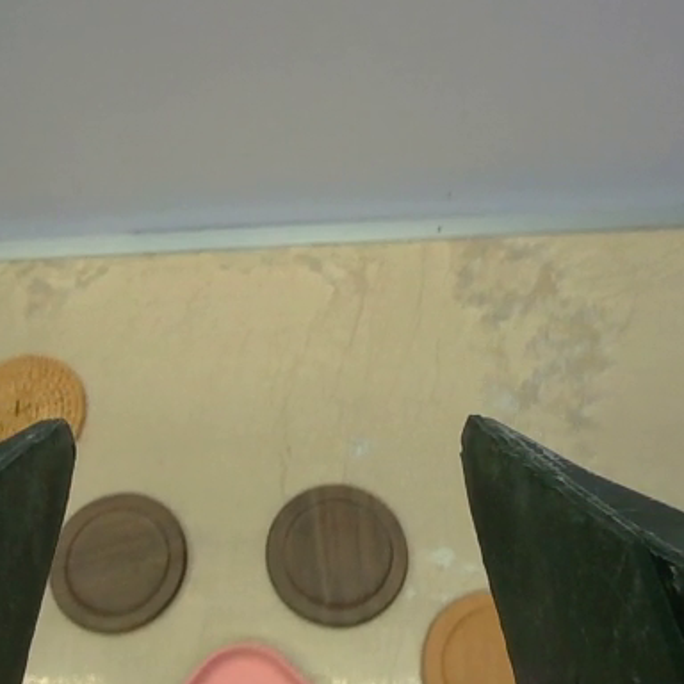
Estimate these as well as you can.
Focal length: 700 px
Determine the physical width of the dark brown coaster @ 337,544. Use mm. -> 89 millimetres
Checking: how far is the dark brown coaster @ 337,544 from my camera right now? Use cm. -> 44.8 centimetres
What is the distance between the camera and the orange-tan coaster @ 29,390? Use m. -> 0.523 metres
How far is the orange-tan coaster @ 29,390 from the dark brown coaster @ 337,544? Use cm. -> 25.3 centimetres
